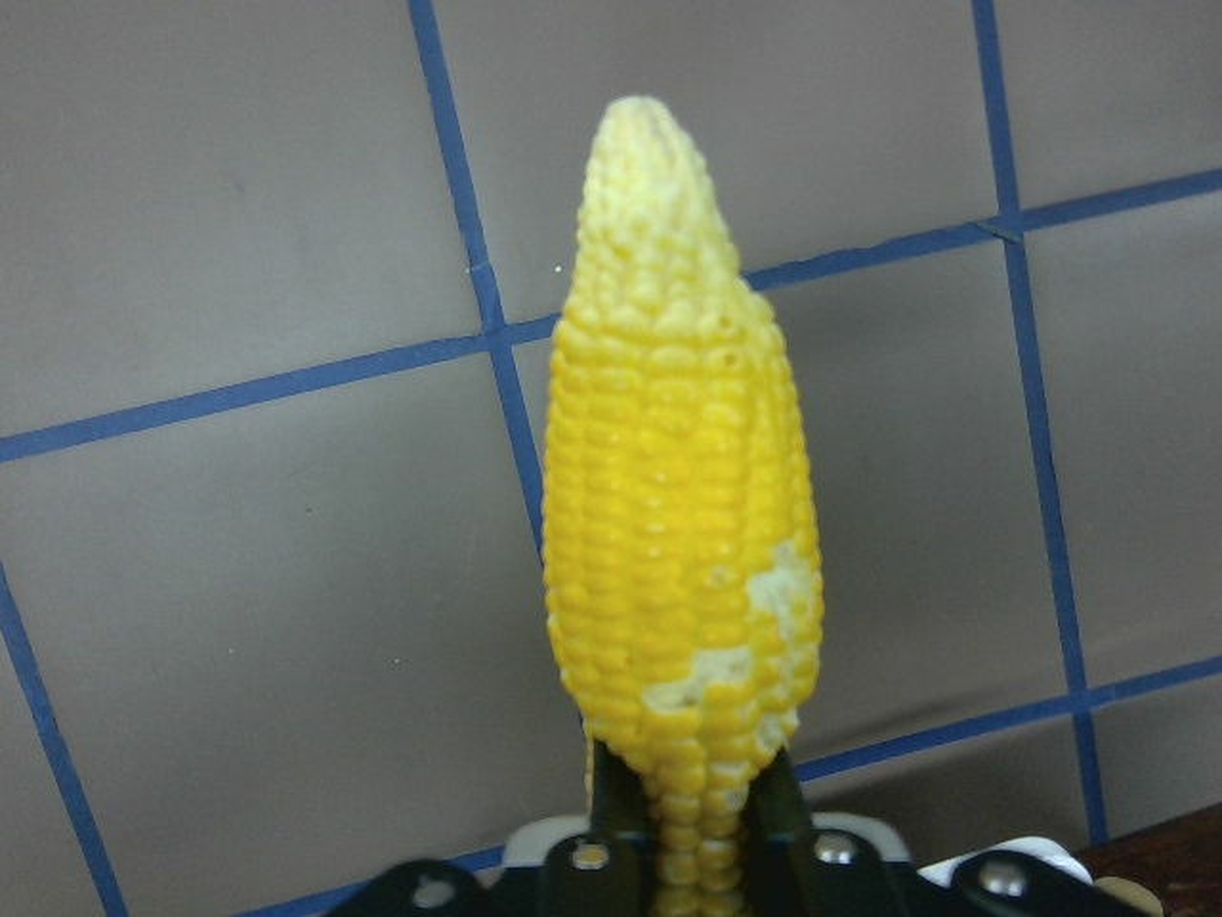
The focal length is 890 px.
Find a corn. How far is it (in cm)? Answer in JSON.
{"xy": [680, 539], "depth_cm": 12.5}
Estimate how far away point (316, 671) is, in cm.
40.9
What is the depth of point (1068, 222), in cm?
40.7
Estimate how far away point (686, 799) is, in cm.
12.6
